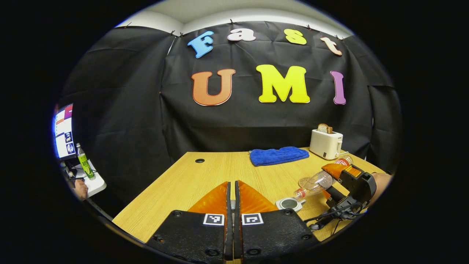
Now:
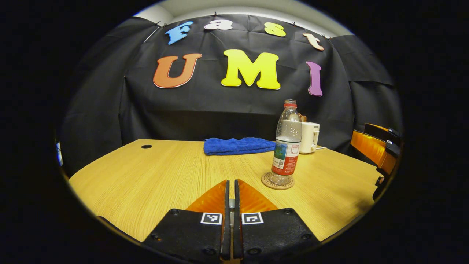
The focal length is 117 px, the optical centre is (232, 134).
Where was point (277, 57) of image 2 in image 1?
[304, 70]
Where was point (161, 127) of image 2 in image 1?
[206, 141]
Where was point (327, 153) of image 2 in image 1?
[348, 157]
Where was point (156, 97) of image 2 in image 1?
[200, 115]
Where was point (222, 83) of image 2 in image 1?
[260, 99]
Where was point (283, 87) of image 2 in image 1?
[312, 100]
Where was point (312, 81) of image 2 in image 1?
[337, 90]
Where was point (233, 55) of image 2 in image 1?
[266, 71]
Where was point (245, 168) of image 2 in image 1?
[286, 175]
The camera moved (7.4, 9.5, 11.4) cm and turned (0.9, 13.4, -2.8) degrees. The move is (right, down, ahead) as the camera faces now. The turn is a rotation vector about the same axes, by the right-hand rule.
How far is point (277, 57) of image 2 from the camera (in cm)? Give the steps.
In image 1: (304, 70)
Lens distortion: too large to triangulate
Depth by eye ≈ 55.2 cm
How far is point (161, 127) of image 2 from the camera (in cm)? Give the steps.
In image 1: (206, 141)
Lens distortion: too large to triangulate
Depth by eye ≈ 58.0 cm
